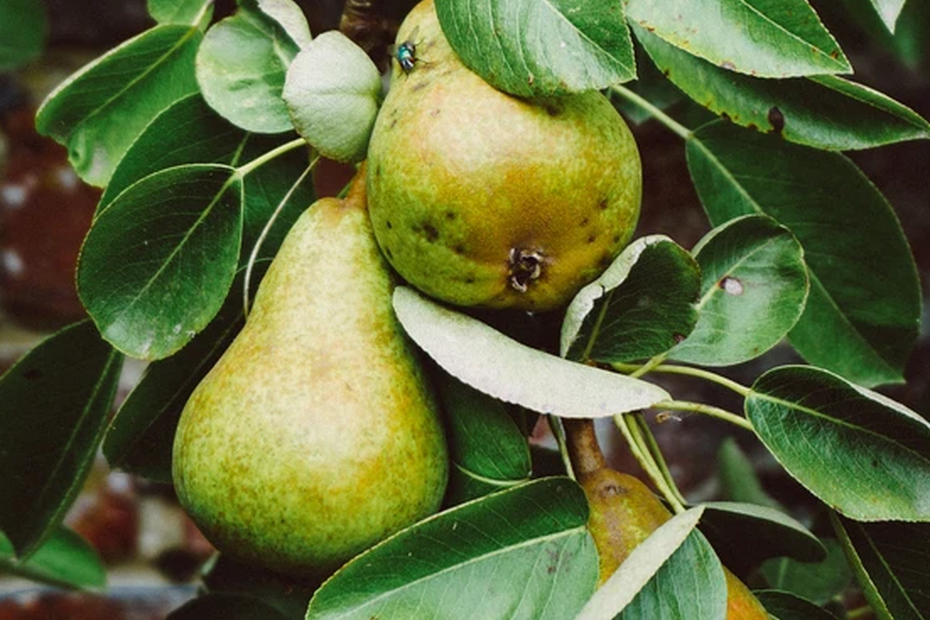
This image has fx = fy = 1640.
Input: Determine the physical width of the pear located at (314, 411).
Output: For the pear located at (314, 411), the width is 6.3 centimeters.
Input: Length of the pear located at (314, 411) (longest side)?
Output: From one end to the other, the pear located at (314, 411) is roughly 10.1 centimeters.
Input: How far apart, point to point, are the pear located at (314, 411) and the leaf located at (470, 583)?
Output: Measured point to point, the pear located at (314, 411) and the leaf located at (470, 583) are 5.7 centimeters apart.
